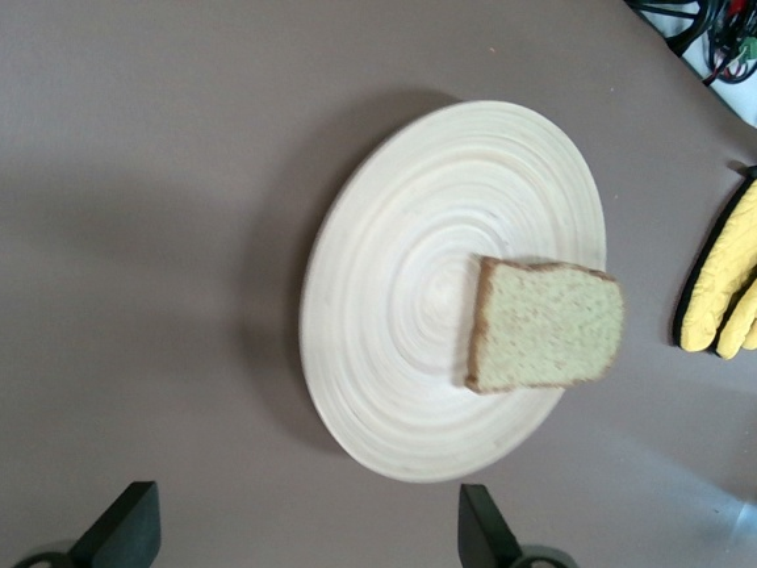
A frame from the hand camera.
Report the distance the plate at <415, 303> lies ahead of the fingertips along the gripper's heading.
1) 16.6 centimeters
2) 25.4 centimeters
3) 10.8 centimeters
2

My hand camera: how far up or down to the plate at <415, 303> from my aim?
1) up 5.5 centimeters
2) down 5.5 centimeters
1

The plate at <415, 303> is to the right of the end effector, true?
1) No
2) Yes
2

